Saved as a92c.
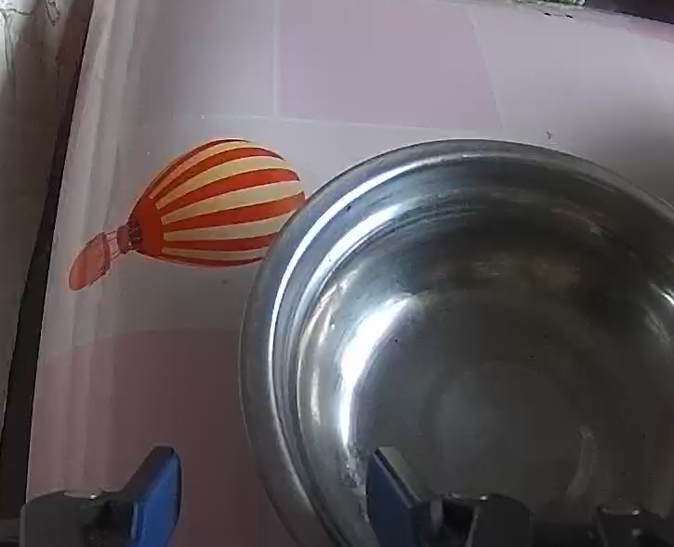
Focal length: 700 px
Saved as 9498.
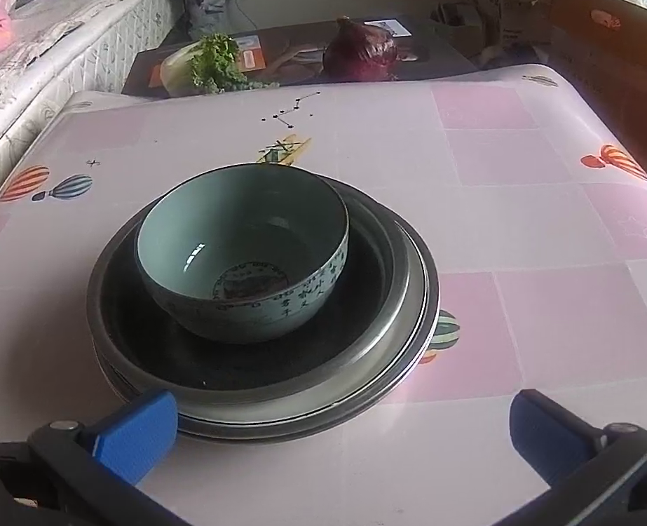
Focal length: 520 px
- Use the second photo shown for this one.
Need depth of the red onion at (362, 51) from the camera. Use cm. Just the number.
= 64
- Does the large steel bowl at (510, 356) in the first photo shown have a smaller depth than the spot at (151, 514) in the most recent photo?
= Nope
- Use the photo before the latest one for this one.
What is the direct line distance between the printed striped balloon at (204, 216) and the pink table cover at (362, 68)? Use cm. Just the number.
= 12
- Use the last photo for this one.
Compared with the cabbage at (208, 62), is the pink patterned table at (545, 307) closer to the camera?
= Yep
